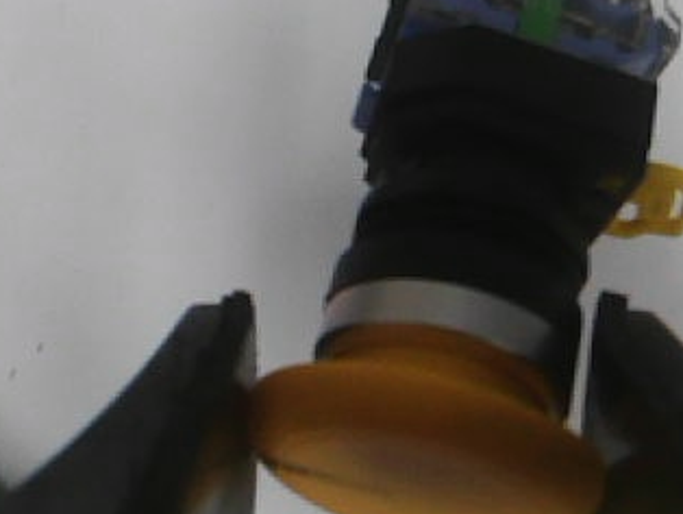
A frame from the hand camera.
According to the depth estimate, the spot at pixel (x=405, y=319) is 10.9 centimetres from the camera.
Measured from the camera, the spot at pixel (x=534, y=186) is 11.6 centimetres away.
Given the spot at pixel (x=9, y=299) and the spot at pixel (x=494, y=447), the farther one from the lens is the spot at pixel (x=9, y=299).
